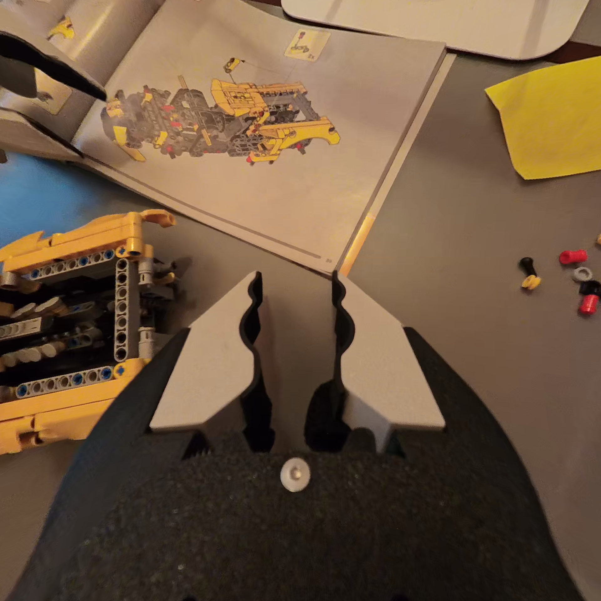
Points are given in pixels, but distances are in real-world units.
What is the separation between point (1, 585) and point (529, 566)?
269 mm

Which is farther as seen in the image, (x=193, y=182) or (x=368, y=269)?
(x=193, y=182)

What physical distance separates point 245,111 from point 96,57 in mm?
138

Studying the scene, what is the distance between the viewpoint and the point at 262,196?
182 mm

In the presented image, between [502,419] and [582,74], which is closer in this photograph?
[502,419]

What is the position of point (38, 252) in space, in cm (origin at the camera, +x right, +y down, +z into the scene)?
(-14.8, -2.7, 14.3)

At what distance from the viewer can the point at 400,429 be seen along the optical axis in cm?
6.2

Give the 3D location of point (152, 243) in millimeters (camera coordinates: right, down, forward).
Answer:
(-112, -43, 190)

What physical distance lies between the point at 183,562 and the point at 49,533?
27 millimetres

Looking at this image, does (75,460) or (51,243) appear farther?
(51,243)

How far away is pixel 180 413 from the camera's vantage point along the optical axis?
65 millimetres

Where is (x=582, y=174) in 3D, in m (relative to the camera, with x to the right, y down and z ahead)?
(0.166, -0.074, 0.149)

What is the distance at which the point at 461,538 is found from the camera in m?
0.042

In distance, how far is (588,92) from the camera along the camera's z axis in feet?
0.515

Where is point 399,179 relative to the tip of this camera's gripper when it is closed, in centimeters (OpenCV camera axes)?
(6.7, -6.5, 1.6)

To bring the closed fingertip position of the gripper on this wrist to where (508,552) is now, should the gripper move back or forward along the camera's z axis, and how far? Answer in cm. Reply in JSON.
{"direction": "back", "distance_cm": 11.2}

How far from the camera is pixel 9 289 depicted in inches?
5.79

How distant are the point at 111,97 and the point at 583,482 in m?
0.385

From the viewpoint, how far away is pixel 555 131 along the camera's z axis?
6.12 inches

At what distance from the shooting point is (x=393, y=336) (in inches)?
3.50

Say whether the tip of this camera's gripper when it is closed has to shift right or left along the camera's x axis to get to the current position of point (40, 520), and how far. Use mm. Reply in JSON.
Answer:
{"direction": "left", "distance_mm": 158}

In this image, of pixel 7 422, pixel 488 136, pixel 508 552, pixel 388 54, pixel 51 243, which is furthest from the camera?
pixel 388 54

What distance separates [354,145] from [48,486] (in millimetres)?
300

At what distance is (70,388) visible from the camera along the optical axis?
124 mm

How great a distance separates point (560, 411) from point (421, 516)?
5.29 inches

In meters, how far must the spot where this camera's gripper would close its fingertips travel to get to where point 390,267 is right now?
0.057

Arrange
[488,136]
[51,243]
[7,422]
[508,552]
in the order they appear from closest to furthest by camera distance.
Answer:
1. [508,552]
2. [7,422]
3. [51,243]
4. [488,136]
